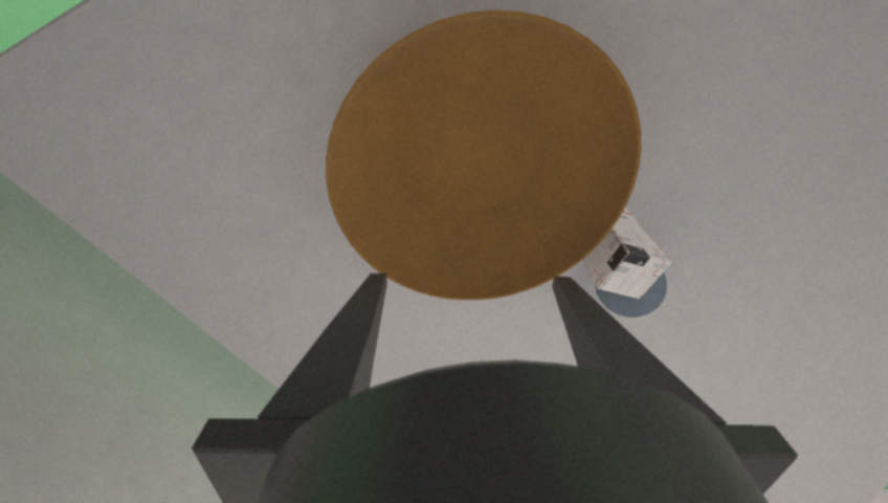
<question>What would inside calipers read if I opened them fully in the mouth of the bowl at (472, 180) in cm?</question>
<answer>18</answer>
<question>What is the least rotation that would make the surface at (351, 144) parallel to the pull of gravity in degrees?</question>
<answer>33</answer>
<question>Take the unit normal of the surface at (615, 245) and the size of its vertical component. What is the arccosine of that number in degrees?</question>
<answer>90</answer>
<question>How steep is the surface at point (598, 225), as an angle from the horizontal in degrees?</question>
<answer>75</answer>
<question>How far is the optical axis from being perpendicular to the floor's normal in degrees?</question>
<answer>52</answer>
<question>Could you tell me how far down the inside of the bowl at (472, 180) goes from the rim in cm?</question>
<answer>6</answer>
